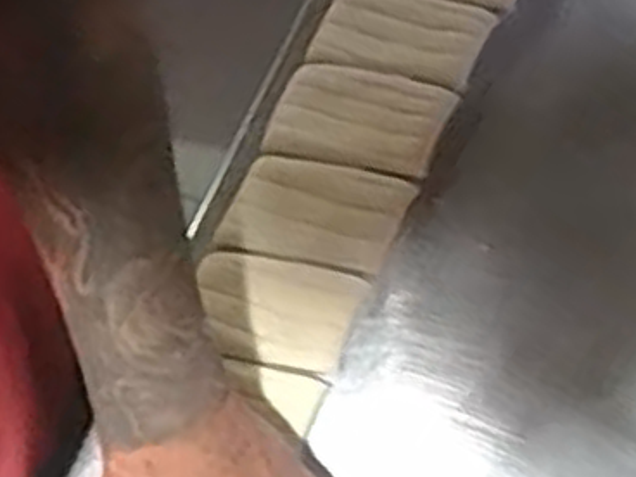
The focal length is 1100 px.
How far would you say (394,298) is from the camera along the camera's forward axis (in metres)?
0.56

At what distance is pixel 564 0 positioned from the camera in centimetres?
62.1

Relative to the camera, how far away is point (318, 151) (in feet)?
1.93

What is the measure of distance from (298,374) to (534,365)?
121mm

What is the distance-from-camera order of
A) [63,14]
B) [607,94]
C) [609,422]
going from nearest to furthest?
1. [63,14]
2. [609,422]
3. [607,94]

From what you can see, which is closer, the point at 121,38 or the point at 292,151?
the point at 121,38

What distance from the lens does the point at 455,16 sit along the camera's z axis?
612 millimetres

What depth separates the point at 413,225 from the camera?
0.57 m

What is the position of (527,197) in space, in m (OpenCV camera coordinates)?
(0.111, -0.022, 0.578)

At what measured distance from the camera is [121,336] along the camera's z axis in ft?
1.43

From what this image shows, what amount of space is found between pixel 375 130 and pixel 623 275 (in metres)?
0.15

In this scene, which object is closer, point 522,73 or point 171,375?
point 171,375

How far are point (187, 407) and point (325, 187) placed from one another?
17.0 cm

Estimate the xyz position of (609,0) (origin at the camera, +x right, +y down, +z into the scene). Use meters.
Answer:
(0.166, -0.136, 0.621)

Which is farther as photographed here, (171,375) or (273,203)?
(273,203)

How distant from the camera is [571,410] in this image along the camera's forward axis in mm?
549

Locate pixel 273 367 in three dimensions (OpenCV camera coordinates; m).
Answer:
(-0.022, 0.064, 0.552)

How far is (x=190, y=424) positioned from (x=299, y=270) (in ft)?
0.45

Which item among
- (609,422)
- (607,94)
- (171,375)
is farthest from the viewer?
(607,94)

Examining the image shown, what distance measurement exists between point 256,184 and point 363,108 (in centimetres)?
7.1

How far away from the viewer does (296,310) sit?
1.840 ft

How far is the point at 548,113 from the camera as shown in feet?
1.95

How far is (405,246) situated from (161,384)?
6.87 inches
